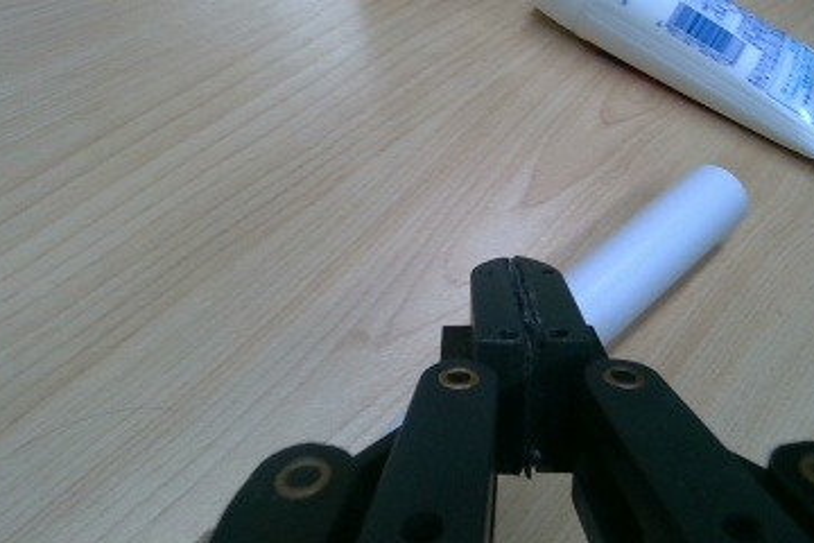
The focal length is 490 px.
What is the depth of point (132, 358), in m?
0.148
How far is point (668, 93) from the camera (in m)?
0.217
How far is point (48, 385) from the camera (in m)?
0.142
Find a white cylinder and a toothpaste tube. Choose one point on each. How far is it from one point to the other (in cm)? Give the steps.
White cylinder: pixel (629, 270), depth ≈ 15.5 cm
Toothpaste tube: pixel (697, 41), depth ≈ 19.6 cm
Offset across the image ≈ 10.1 cm
Depth offset = 19.6 − 15.5 = 4.1 cm
Distance = √(offset across the image² + depth offset²) = √(10.1² + 4.1²) = 10.9 cm
